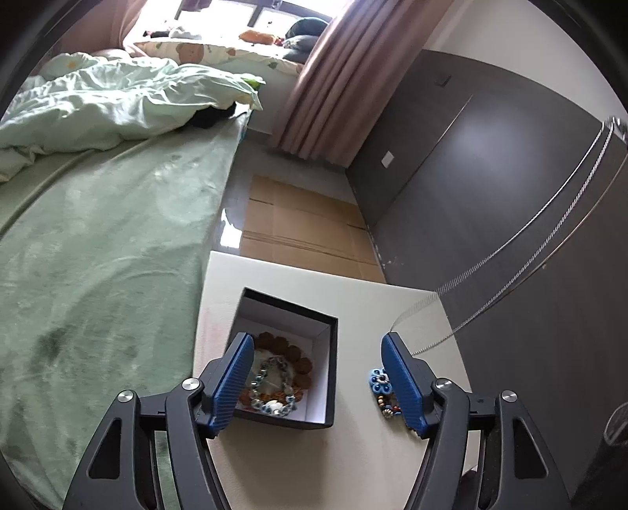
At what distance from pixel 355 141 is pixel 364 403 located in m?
1.586

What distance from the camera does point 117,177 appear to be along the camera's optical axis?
284 millimetres

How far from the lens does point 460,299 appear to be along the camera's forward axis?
28.59 inches

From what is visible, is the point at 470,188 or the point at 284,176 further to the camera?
the point at 284,176

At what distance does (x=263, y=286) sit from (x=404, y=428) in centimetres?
26.3

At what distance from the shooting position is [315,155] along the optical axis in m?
1.469

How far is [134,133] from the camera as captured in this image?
33.6 centimetres

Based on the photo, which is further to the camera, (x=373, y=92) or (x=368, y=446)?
(x=373, y=92)

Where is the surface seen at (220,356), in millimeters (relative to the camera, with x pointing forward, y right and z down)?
(222, -96, 84)

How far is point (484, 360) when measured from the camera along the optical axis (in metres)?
0.584

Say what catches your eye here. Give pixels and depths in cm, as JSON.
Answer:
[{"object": "desk", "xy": [364, 462], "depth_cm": 20.4}]

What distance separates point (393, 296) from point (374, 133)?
1.411 m

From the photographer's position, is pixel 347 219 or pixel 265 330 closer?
pixel 265 330

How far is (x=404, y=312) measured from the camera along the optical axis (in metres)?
0.381

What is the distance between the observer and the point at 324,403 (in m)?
0.197

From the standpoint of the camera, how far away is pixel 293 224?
3.577 ft

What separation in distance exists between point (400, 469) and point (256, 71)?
1741mm

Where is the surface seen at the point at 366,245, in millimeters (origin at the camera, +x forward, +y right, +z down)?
(1227, 261, -143)
